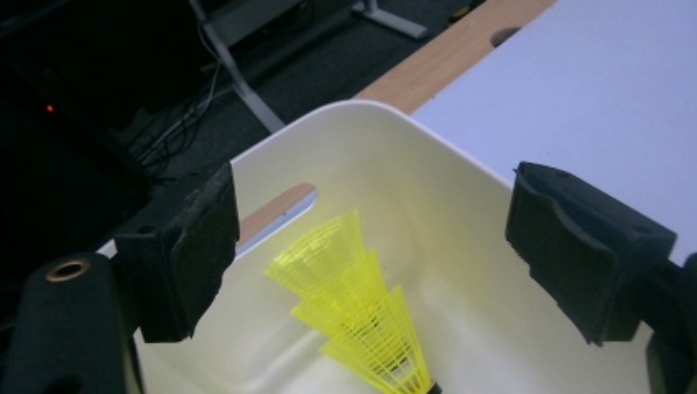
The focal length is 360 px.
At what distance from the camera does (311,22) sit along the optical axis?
1.926 meters

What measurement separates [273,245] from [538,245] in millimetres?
171

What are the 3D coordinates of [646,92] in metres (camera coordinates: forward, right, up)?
(0.322, 0.272, 0.096)

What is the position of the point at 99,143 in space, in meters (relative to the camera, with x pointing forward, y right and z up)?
(1.148, -0.808, 0.175)

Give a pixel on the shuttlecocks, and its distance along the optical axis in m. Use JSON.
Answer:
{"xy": [362, 320], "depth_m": 0.222}

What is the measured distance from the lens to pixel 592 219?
0.244 feet

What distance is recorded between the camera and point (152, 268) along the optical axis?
0.069 metres

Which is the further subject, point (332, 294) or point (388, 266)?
point (388, 266)

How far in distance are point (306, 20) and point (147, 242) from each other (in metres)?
2.138

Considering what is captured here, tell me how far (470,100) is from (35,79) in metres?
1.164

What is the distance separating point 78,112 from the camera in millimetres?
1072

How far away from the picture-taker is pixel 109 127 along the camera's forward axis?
126.0cm

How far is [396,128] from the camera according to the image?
0.596ft

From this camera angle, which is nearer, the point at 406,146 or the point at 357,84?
the point at 406,146

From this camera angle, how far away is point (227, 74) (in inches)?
65.24

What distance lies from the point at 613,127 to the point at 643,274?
309 millimetres

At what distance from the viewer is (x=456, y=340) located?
242mm

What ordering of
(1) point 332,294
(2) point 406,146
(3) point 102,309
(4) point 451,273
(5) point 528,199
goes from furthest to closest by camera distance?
(4) point 451,273
(1) point 332,294
(2) point 406,146
(5) point 528,199
(3) point 102,309
